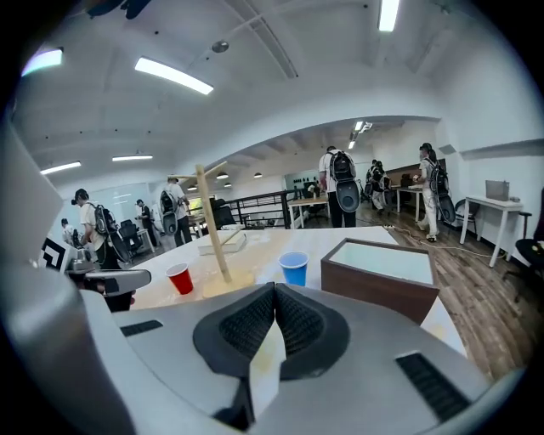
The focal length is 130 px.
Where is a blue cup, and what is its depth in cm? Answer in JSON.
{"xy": [294, 267], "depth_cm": 28.8}
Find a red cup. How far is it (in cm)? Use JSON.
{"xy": [180, 278], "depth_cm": 31.5}
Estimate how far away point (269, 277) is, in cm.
38.0
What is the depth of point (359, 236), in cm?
52.5
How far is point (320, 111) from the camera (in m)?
2.186
